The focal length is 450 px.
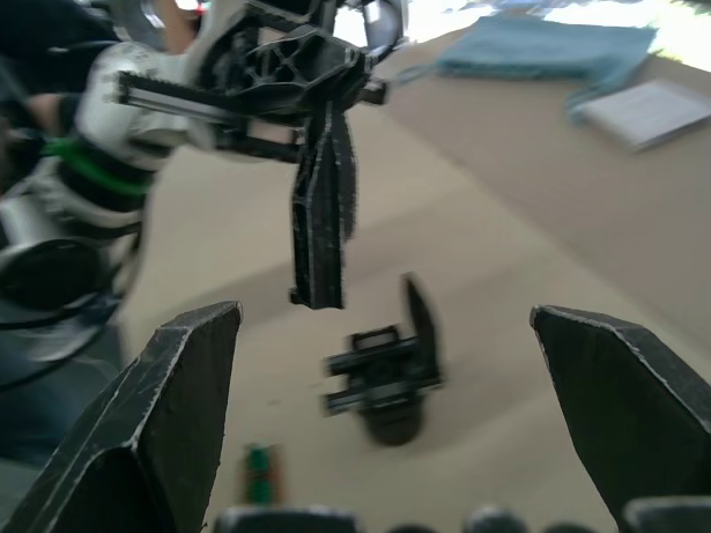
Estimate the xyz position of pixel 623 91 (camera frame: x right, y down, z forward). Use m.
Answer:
(0.330, -0.215, 0.550)

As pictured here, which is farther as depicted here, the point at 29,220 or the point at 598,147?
the point at 598,147

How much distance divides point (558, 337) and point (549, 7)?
3.007ft

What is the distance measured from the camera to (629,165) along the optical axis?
1.546 feet

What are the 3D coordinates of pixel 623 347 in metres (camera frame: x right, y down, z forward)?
(0.043, 0.013, 0.072)

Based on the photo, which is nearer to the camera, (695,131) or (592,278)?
(592,278)

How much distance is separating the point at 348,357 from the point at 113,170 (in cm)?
18.6

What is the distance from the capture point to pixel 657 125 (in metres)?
0.490

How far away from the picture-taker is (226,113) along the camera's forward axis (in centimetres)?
17.6

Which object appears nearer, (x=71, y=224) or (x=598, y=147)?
(x=71, y=224)

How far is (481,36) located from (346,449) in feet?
2.211

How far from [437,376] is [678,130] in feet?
1.412

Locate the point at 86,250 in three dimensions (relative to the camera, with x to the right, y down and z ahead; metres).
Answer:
(-0.178, -0.011, 0.300)

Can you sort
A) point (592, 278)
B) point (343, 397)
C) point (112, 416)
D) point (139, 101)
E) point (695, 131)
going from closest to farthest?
point (112, 416) < point (139, 101) < point (343, 397) < point (592, 278) < point (695, 131)

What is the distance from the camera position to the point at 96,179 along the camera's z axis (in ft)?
0.924

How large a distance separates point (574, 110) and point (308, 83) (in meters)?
0.517

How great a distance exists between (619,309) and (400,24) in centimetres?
28.3

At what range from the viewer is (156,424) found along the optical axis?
6.2 centimetres

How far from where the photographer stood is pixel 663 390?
6.4cm

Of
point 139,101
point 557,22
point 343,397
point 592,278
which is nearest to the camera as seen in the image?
point 139,101

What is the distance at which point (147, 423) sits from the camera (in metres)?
0.060

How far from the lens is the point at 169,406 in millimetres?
66

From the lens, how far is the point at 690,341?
1.060 feet
